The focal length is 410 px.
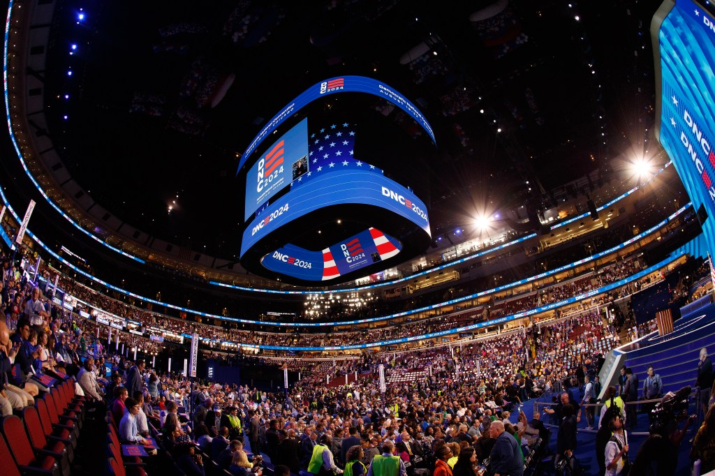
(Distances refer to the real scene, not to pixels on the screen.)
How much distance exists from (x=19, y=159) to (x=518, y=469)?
89.6 feet

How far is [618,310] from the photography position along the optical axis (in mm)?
26484

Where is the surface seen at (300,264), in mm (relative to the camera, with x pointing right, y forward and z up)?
(-1984, 14438, -913)

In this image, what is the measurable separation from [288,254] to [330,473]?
7921 millimetres

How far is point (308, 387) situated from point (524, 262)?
22.8 meters

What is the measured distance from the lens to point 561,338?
27938mm

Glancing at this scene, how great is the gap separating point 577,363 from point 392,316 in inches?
979

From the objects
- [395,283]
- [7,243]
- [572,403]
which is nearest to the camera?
[572,403]

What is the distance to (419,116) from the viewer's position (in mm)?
12992

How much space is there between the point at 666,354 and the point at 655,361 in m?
0.33

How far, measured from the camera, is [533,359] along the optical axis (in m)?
25.2

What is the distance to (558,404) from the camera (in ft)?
29.1

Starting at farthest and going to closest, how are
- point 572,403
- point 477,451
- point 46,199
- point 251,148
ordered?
point 46,199 > point 251,148 > point 572,403 > point 477,451

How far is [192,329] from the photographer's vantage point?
38469 mm

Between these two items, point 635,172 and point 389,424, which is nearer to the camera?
point 389,424

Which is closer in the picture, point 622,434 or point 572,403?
point 622,434

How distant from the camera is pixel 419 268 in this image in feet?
148

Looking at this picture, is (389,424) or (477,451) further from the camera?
(389,424)

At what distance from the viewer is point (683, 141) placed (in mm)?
5469

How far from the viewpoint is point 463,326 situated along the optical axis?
37.0 m

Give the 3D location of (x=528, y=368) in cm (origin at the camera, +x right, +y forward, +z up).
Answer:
(969, 2350, -739)

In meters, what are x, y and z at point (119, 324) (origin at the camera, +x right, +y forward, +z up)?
(-17.65, 30.66, -6.38)

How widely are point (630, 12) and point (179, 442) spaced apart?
1625cm
